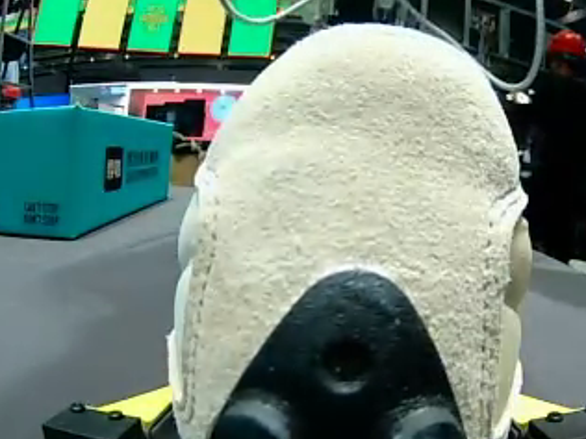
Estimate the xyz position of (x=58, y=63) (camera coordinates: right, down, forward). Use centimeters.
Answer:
(-372.8, -244.9, 498.8)

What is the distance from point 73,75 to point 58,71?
312 millimetres

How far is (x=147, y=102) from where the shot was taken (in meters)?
5.164

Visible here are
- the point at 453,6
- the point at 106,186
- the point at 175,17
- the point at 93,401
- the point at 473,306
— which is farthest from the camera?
the point at 175,17

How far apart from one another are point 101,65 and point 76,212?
5.860 metres

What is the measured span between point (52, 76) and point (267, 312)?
21.889 ft

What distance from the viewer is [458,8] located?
7.224 ft

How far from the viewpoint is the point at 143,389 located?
147 millimetres

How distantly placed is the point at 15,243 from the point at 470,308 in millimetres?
439

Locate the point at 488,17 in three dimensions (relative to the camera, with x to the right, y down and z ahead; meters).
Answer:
(1.275, -1.434, 2.204)

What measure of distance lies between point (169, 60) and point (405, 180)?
5779 mm

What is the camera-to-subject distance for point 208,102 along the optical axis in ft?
17.065

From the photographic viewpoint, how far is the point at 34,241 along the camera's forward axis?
0.358 meters

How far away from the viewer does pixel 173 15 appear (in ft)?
16.188

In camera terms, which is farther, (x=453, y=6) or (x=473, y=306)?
(x=453, y=6)

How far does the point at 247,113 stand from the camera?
6.6 centimetres

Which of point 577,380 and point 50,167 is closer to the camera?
point 577,380

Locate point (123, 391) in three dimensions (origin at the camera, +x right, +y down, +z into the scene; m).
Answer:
(-0.074, 0.070, 0.144)

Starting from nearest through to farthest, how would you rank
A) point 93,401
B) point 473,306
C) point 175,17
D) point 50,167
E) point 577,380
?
1. point 473,306
2. point 93,401
3. point 577,380
4. point 50,167
5. point 175,17

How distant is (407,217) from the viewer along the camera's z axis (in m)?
0.055

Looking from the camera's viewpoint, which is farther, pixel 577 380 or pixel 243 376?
pixel 577 380

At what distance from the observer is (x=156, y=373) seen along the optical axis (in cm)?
16.2

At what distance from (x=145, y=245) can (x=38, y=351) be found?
0.226m
